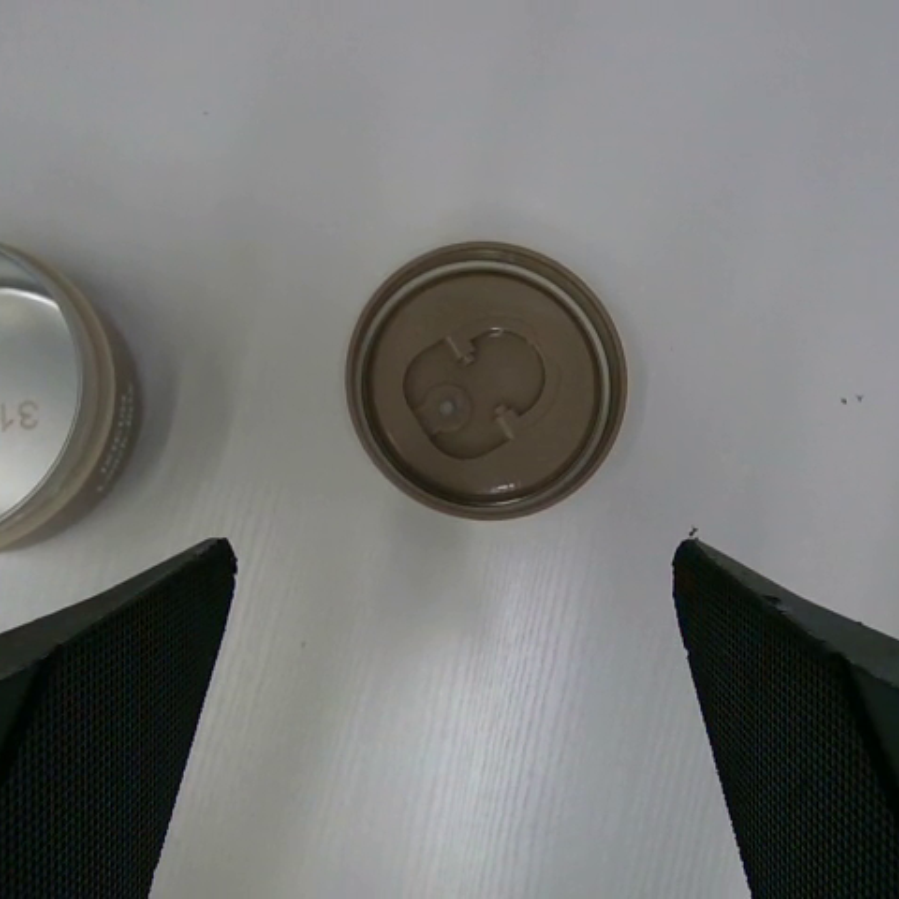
Compared with the fingertips, the brown lid sits off to the side by 0.012 m right.
In camera coordinates, the round metal lunch box tin near (2, 394) has a depth of 0.294 m.
Taken left-right from the claw, the round metal lunch box tin near (2, 394) is located 0.184 m left.
Measured along the approach axis, the fingertips are short of the brown lid by 0.145 m.
